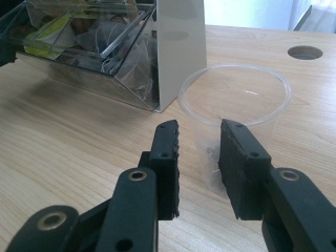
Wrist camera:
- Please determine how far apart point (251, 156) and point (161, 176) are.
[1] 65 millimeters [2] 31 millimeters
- 2
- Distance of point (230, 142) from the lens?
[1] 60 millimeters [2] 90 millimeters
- 2
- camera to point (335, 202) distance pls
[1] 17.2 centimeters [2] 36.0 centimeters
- 1
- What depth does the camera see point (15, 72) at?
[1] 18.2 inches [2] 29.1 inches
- 1
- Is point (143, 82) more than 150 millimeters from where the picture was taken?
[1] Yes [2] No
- 1
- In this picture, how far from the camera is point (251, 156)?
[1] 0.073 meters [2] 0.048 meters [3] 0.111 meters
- 1
